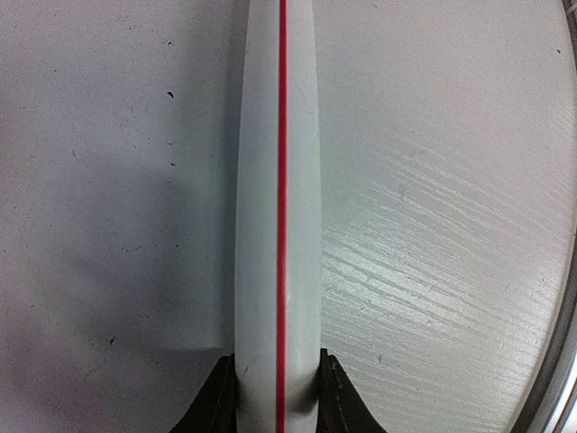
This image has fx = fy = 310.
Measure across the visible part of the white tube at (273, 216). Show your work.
Actual size ≈ 2.3 cm
Edge pixels: (237, 216), (320, 216)
Size in the image = 320 − 237 = 83 px
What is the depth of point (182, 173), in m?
0.104
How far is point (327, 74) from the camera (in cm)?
11.2
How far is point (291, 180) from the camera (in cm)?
8.2
